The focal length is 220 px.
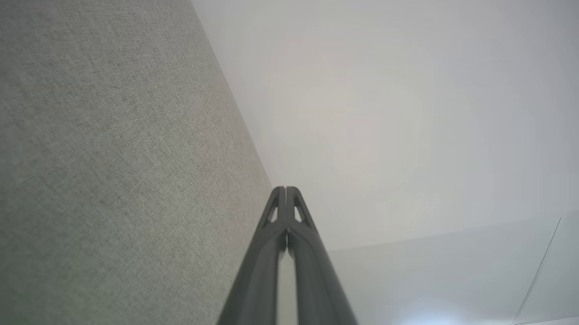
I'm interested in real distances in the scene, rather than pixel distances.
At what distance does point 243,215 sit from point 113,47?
0.747ft

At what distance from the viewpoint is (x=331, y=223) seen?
75.7 centimetres

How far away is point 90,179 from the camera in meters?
0.138

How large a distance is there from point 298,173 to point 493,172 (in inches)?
20.13

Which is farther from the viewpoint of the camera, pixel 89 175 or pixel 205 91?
pixel 205 91

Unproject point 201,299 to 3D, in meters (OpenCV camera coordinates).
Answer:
(-0.080, 0.132, 0.201)

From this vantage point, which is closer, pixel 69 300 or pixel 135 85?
pixel 69 300

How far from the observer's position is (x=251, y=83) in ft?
1.819

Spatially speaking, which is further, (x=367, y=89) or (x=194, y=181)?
(x=367, y=89)

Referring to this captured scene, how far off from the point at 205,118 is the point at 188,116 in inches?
1.33

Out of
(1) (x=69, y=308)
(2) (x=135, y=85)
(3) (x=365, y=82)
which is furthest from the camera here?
(3) (x=365, y=82)

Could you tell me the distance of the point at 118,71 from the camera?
17.3 cm

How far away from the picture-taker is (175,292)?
0.583ft

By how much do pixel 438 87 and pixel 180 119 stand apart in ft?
1.661

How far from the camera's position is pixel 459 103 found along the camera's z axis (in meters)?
0.476

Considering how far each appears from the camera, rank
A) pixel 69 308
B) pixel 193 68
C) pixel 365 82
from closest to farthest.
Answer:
pixel 69 308
pixel 193 68
pixel 365 82

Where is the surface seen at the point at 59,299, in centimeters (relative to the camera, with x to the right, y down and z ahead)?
(-12.3, 7.8, 11.1)

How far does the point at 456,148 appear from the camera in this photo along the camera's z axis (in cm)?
53.7

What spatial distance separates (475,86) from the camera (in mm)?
450

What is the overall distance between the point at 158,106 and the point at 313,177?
20.48 inches

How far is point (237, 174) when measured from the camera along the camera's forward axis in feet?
1.043

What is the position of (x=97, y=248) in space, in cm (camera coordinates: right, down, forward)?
(-11.9, 5.8, 13.4)

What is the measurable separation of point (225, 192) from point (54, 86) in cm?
18.3
